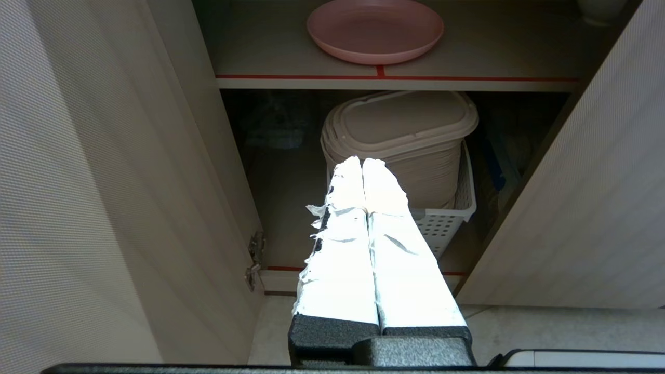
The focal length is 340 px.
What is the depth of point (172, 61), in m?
0.336
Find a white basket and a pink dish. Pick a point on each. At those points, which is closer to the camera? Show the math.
White basket: pixel (437, 221), depth: about 59.8 cm
Pink dish: pixel (370, 31), depth: about 53.5 cm
Depths: 53.5 < 59.8
Closer to the camera: pink dish
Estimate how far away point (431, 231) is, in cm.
62.7
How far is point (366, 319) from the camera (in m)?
0.067
